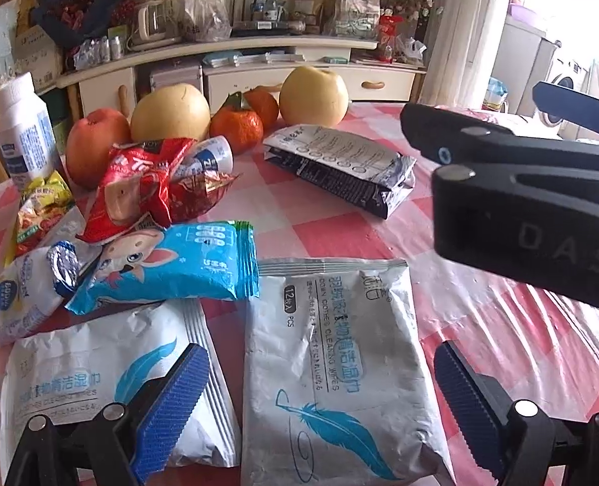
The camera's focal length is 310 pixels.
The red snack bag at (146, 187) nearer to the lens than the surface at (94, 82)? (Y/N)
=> Y.
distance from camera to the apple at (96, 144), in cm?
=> Looks like 22.4 centimetres.
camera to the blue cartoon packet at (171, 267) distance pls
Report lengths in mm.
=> The depth is 147 millimetres.
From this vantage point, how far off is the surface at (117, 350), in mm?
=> That's 122 millimetres.
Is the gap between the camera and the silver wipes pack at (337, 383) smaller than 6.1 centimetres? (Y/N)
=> N.
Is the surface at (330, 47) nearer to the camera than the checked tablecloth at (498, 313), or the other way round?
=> That's the checked tablecloth at (498, 313).
